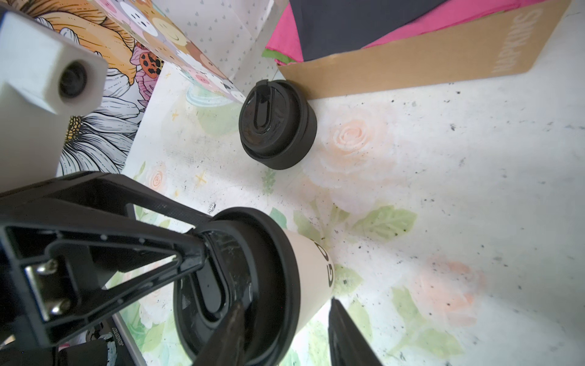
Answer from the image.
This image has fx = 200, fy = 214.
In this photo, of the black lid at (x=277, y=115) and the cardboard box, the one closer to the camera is the cardboard box.
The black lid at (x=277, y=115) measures 8.9 centimeters across.
